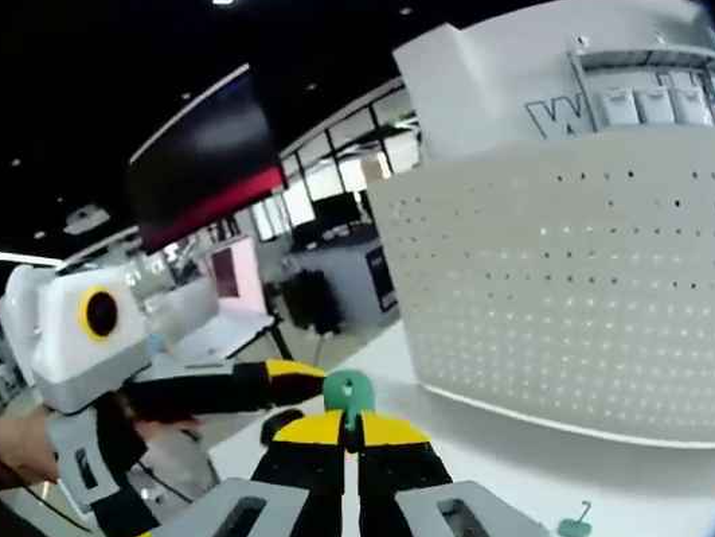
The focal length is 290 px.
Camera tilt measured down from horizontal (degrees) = 13
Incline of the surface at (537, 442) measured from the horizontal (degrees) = 0
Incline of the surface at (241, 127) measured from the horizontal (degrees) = 90
